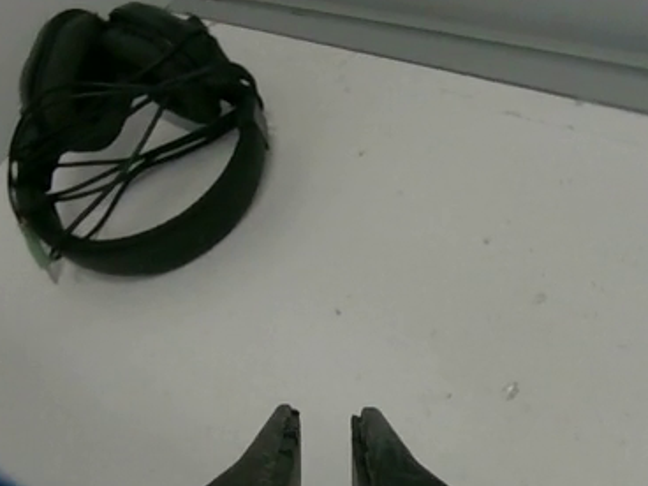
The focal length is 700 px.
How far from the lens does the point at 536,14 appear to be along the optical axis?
447 mm

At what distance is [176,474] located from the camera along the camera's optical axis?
323 mm

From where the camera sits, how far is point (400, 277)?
0.34 m

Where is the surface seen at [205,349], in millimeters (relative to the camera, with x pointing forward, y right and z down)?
(365, -63, 57)

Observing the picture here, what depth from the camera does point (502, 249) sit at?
33.0cm

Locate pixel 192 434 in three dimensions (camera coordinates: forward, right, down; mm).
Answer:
(334, -65, 94)

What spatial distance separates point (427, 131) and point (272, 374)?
16.5cm

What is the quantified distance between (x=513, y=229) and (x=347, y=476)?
14.1 centimetres

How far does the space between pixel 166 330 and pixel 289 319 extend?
0.08 meters

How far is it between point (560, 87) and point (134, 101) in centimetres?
28.0

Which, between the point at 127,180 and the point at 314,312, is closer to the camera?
the point at 314,312

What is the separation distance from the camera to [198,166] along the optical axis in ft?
1.51

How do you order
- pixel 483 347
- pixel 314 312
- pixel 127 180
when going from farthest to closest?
pixel 127 180 > pixel 314 312 > pixel 483 347

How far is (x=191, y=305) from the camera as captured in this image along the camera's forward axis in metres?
0.39

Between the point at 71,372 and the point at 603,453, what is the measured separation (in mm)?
287

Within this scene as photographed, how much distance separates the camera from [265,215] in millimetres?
409

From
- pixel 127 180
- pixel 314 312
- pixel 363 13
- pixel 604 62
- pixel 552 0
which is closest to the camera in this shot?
pixel 314 312

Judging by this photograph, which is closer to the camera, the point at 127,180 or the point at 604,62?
the point at 604,62

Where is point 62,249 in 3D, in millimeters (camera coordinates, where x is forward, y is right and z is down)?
(410, -154, 4)

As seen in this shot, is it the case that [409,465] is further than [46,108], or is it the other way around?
[46,108]

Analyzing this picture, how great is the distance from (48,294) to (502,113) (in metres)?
0.30

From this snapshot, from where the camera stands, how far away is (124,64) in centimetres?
44.9

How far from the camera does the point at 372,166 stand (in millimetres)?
400
